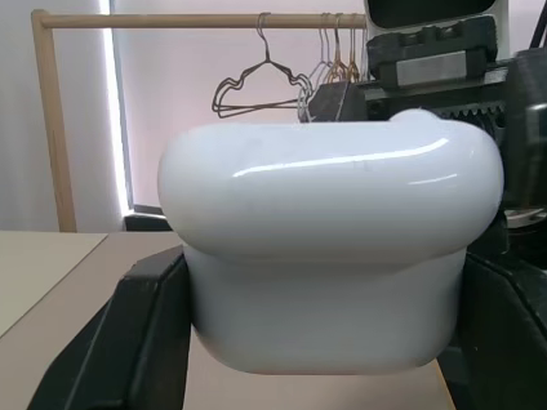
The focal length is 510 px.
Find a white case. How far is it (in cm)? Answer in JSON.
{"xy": [329, 248], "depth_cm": 7.8}
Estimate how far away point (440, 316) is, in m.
0.091
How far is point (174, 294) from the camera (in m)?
0.086
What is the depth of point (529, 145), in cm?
8.3
